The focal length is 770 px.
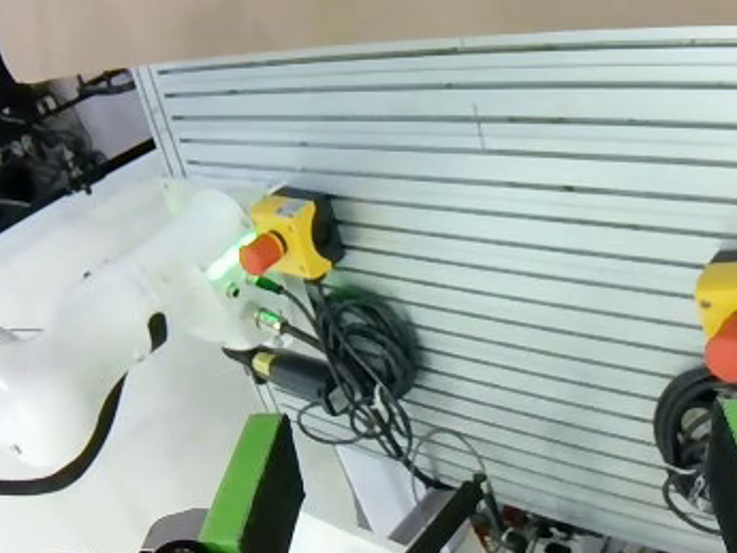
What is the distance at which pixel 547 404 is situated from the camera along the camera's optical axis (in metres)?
0.784

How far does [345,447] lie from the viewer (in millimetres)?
1069

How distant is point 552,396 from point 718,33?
1.386 feet

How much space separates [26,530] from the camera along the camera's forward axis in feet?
3.379

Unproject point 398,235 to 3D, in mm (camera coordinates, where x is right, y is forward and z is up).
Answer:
(30, 788, 41)

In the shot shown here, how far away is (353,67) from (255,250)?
0.222m

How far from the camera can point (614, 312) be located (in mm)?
657

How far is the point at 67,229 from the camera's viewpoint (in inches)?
44.73

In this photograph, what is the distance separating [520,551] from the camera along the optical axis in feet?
2.845

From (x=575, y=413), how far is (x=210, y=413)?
0.651 metres

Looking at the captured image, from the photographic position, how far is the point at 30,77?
0.857m

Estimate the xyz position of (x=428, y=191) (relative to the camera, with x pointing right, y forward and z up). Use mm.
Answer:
(56, 727, 80)

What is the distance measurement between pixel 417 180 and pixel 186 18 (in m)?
0.265

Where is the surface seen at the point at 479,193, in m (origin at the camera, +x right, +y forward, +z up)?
(0.099, 0.686, 0.074)

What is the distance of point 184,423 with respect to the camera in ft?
3.926

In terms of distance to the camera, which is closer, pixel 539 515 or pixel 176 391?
pixel 539 515

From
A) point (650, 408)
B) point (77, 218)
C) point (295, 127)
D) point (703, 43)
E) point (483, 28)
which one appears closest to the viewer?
point (483, 28)

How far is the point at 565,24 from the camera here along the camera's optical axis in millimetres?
388

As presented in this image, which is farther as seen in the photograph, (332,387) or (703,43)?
(332,387)

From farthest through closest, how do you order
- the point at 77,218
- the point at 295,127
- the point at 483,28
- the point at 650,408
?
the point at 77,218 → the point at 295,127 → the point at 650,408 → the point at 483,28

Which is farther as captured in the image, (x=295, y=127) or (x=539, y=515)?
(x=539, y=515)

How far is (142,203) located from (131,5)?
0.555m

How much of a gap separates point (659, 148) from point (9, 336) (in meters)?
0.659
